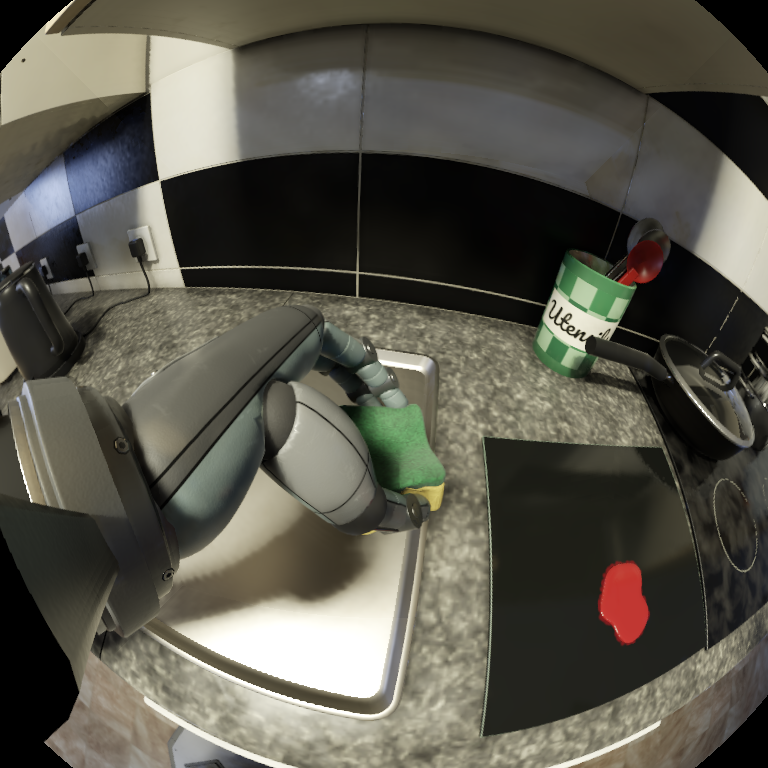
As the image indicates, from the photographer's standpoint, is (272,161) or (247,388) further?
(272,161)

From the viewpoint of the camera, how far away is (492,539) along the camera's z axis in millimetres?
227

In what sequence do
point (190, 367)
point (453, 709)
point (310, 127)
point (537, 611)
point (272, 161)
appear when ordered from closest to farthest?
point (190, 367)
point (453, 709)
point (537, 611)
point (310, 127)
point (272, 161)

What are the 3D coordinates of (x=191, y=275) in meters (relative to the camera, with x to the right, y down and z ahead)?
(-0.406, -0.229, 0.509)

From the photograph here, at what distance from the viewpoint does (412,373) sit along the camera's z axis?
377 millimetres

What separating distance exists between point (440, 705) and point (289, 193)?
2.053ft

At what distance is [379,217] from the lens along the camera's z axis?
39.6 cm

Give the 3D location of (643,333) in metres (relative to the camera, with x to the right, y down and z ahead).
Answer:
(0.510, -0.099, 0.423)

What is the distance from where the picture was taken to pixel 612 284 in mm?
279

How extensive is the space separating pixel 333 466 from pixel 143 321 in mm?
600

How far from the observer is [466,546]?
0.751ft

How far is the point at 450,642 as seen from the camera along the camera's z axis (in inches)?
6.63

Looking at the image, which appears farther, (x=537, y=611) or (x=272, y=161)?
(x=272, y=161)

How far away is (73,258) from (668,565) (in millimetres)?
1420

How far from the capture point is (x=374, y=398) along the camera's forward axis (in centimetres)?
22.3

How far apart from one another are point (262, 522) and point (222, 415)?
0.214 metres

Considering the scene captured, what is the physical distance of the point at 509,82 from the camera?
216 millimetres

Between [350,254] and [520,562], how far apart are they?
46.8cm

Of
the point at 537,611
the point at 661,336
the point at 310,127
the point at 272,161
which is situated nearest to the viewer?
the point at 537,611

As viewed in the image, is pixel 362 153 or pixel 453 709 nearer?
pixel 453 709

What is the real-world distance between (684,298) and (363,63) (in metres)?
0.664

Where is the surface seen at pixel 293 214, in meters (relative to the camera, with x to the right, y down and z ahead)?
(-0.144, -0.270, 0.406)

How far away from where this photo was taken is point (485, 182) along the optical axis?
33.0 centimetres
